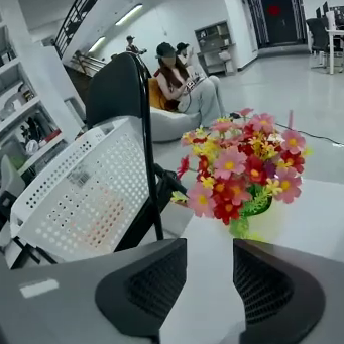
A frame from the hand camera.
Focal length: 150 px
Which object has the greater depth, the flowers located at [241, 165] or pixel [205, 168]? Reply in plain English.
Checking the flowers located at [241, 165] against pixel [205, 168], the farther from the camera turns out to be pixel [205, 168].
Depth estimate for pixel [112, 243], please. Measure in inches. Reply in plain English.
From the viewpoint of this photo, pixel [112, 243] is 14.3 in away.
What's the distance from my viewpoint to pixel [216, 280], in inches? Reply in plain English.
The depth of pixel [216, 280] is 8.3 in.
Estimate how far pixel [112, 243] lies from the flowers located at [241, 165] in the physical scene. Measure in inches. Reply in plain English.
Pixel [112, 243] lies at a distance from the flowers located at [241, 165] of about 14.6 in.
Depth check: is pixel [133, 102] in front of pixel [292, 189] from the camera's point of view?
Nope
Judging from the image, how far is pixel [288, 133] from pixel [133, 102], in inches? Reply in plain English.
A string stretched from pixel [288, 133] to pixel [133, 102] would measure 14.1 in.
Please report the distance between the lens and pixel [288, 133]. Measure in inches. Reply in plain English.
Pixel [288, 133] has a depth from the camera of 5.0 in.
Along the viewing direction, how far away is pixel [241, 205], in inches? Reply in plain English.
The distance between the lens and pixel [241, 205] is 5.1 in.
